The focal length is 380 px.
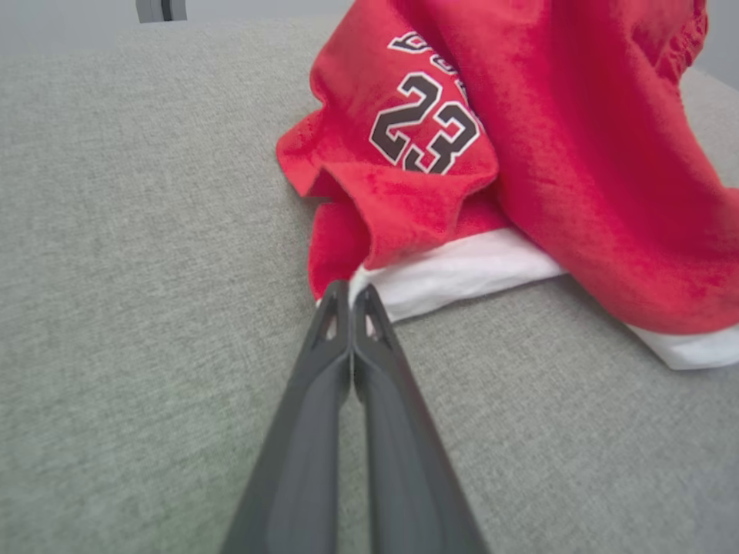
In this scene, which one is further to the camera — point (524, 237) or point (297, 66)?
point (297, 66)

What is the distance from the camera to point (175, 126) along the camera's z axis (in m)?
0.17

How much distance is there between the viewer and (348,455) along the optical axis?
0.332 ft

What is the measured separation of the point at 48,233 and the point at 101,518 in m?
0.09

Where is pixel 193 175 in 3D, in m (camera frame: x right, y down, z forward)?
(-0.072, -0.041, 0.149)

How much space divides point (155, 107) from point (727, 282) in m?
0.24

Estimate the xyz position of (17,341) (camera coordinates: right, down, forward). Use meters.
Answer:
(-0.100, 0.018, 0.101)

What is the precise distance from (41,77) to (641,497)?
31.5 cm

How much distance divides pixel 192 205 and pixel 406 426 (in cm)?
11.9

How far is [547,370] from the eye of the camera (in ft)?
0.43

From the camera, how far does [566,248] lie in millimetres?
140

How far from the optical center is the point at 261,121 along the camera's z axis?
0.589 feet

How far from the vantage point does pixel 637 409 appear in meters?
0.13

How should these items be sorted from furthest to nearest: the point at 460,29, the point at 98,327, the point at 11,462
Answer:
the point at 460,29 > the point at 98,327 > the point at 11,462

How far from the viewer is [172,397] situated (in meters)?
0.10

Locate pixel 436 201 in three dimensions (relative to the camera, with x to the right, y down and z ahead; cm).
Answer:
(2.0, -2.3, 11.4)

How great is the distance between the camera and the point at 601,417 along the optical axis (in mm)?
126

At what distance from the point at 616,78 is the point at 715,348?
0.326 feet

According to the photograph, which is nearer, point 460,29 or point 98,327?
point 98,327

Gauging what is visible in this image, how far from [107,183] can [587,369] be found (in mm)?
191

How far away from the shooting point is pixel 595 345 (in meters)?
0.14

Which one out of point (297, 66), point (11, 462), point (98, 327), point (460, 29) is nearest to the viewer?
point (11, 462)

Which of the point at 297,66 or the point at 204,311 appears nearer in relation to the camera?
the point at 204,311
